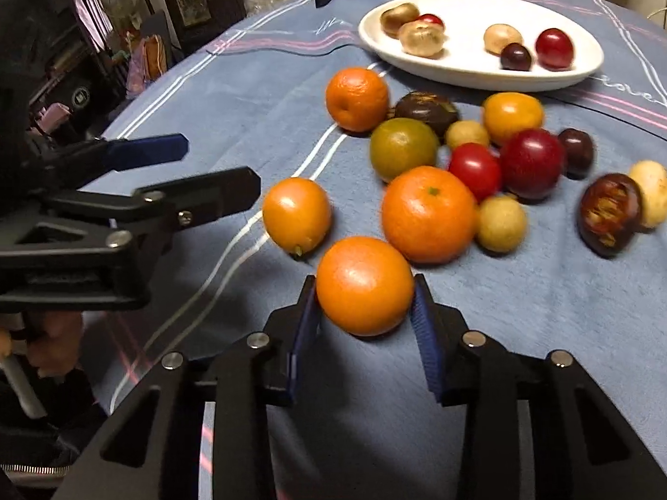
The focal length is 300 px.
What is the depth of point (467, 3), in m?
0.314
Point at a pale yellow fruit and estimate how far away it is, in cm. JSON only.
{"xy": [502, 231], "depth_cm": 12.1}
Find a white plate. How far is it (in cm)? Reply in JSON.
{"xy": [467, 24], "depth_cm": 30.1}
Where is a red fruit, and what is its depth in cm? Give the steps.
Location: (472, 161)
Edge pixels: (456, 147), (498, 191)
Size in pixels = √((498 − 456)² + (191 − 147)²) = 61 px
Actual size ≈ 3.1 cm
Depth = focal length × actual size / size in pixels = 300 × 3.1 / 61 = 15.2 cm
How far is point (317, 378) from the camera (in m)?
0.110
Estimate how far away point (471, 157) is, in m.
0.142
